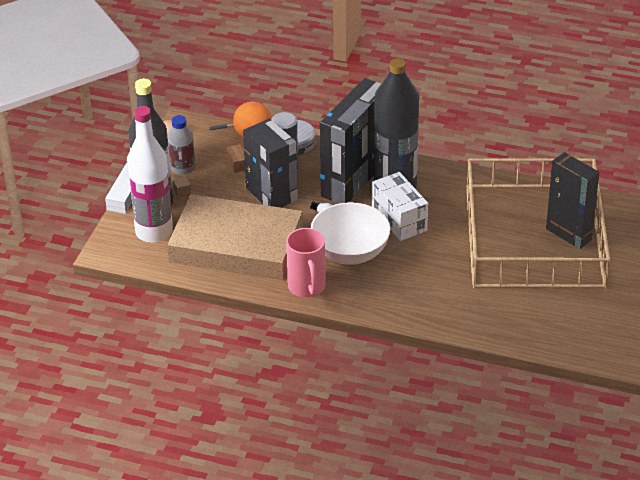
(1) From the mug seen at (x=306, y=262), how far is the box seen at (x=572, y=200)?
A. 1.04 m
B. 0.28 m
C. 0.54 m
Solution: C
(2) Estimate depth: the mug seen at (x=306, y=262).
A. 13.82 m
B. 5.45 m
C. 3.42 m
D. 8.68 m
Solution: C
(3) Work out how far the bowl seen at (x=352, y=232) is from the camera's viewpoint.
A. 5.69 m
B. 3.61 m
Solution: B
